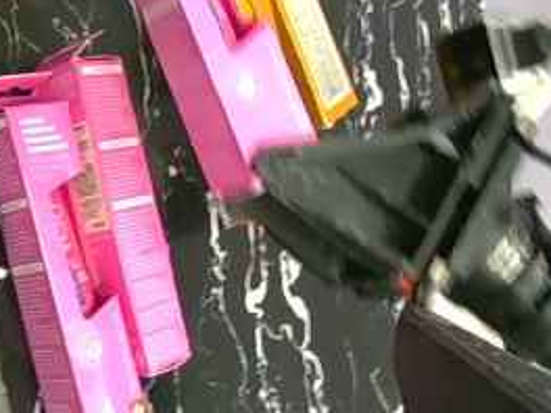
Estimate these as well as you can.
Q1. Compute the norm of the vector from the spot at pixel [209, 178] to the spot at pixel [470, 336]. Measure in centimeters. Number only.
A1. 23.5

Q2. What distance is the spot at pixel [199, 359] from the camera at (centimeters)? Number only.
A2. 47.2

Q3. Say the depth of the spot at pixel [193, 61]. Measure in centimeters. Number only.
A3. 33.5

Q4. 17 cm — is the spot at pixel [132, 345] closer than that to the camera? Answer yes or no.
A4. no

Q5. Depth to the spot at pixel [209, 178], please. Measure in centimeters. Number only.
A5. 35.6

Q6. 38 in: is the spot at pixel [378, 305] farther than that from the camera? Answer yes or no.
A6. no

